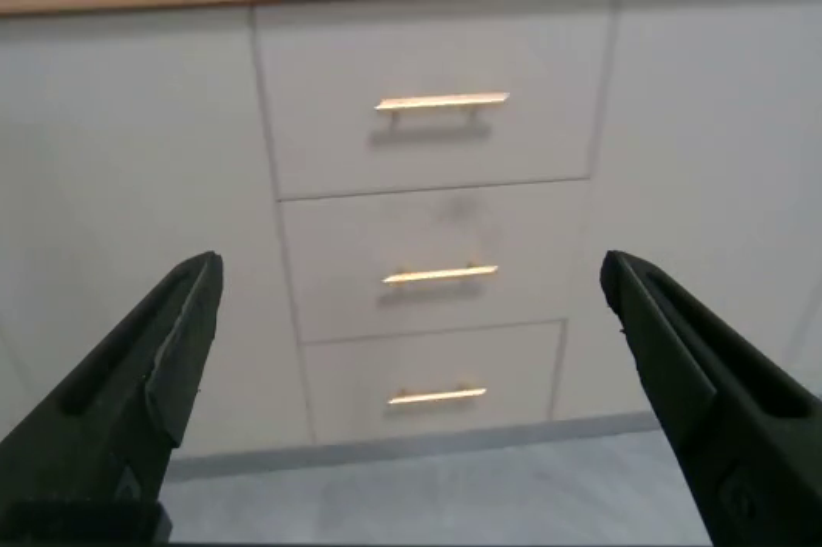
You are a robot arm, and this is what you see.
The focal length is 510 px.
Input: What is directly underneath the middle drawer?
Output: The bottom drawer is directly underneath it.
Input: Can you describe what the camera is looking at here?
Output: The camera faces a pale cabinet front with a stack of three closed drawers in the middle, each with a gold-coloured bar handle. Plain pale panels stand on either side, with a grey floor below and a brown edge along the top. Two dark gripper fingers reach in from the left and right.
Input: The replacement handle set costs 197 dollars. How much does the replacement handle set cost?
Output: It costs 197 dollars.
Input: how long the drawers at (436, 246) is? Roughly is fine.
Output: Measured end to end, the drawers at (436, 246) are approximately 409mm.
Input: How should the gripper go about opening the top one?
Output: Grip the bar handle near its middle and pull it gently straight out.
